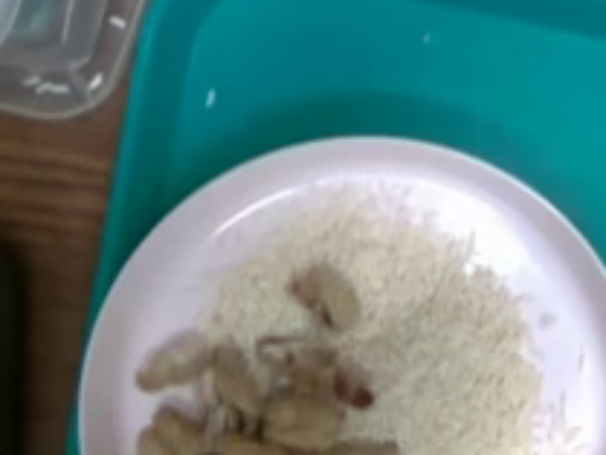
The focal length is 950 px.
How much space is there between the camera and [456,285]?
0.323 m

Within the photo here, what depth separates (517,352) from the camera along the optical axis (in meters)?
0.322

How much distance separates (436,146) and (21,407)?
0.168 m

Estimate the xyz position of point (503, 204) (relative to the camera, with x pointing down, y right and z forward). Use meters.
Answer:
(-0.008, 0.068, 0.315)

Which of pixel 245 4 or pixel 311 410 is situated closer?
pixel 311 410

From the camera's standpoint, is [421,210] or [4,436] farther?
[4,436]

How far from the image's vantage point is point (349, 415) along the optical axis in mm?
318

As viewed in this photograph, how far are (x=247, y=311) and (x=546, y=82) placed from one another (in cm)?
13.0

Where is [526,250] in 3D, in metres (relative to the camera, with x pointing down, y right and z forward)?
(0.008, 0.077, 0.319)

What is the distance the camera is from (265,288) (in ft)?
1.078

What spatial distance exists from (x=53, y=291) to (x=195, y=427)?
6.8cm

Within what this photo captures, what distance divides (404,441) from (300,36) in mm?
143

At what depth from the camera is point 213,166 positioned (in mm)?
337

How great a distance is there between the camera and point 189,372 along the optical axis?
334 mm

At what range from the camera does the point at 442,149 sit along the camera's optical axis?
12.11 inches

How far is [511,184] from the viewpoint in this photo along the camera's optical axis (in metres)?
0.305

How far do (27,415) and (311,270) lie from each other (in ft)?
0.362

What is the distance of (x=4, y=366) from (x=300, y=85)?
13.7 centimetres

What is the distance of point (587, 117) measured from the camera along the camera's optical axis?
12.67 inches

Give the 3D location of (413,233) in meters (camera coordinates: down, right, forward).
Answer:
(0.002, 0.038, 0.324)
